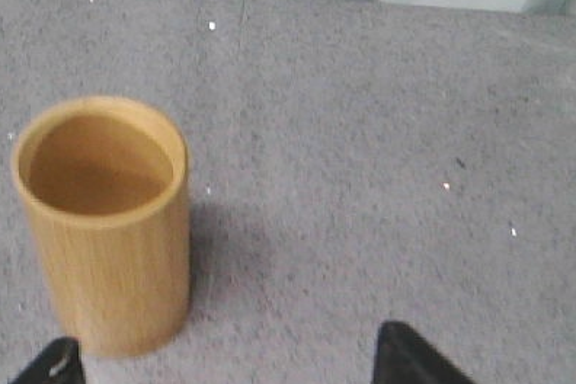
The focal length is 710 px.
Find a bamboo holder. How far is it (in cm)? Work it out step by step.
Position in the image: (101, 162)
Edge pixels: (100, 96), (100, 355)
Apparent size = 355 - 96 = 259 px
Physical size ≈ 14.2 cm
Distance = focal length * physical size / apparent size = 710 * 14.2 / 259 = 38.9 cm
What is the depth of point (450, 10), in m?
0.63
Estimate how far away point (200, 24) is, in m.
0.60
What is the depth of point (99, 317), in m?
0.36
